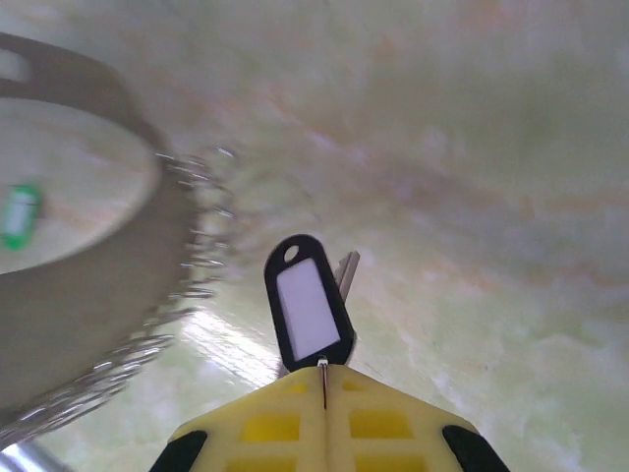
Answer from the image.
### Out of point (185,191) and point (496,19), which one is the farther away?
point (185,191)

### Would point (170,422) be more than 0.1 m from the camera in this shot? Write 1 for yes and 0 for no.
1

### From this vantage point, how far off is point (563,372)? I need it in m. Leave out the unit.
0.170

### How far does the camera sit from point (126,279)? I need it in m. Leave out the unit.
0.239

